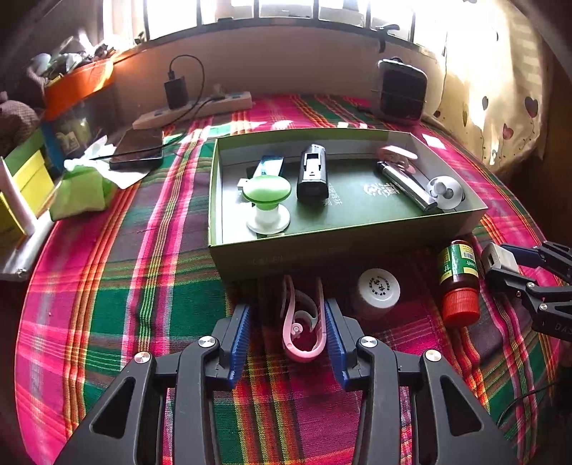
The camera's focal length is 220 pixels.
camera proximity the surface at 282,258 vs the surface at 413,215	The surface at 282,258
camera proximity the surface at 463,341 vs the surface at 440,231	The surface at 463,341
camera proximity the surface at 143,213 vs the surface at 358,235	The surface at 358,235
